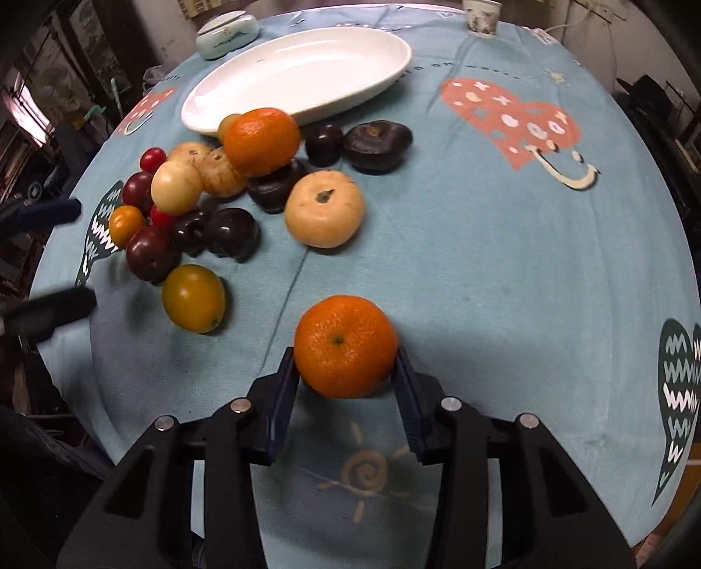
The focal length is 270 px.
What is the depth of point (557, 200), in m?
0.15
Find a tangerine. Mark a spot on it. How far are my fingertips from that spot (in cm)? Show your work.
Where the fingertips would meet: at (349, 360), depth: about 12.9 cm
Tangerine: at (346, 342), depth: about 9.9 cm
Ahead = object depth - fingertip depth = 9.9 - 12.9 = -3.0 cm
Right of the fingertips: about -0.1 cm
Down from the fingertips: about -1.5 cm
Total distance = sqrt(ahead^2 + right^2 + down^2) = sqrt((-3.0)^2 + (-0.1)^2 + (-1.5)^2) = 3.4 cm
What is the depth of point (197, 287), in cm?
12.7
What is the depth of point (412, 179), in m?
0.17
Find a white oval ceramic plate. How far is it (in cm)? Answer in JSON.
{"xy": [315, 74], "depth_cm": 23.2}
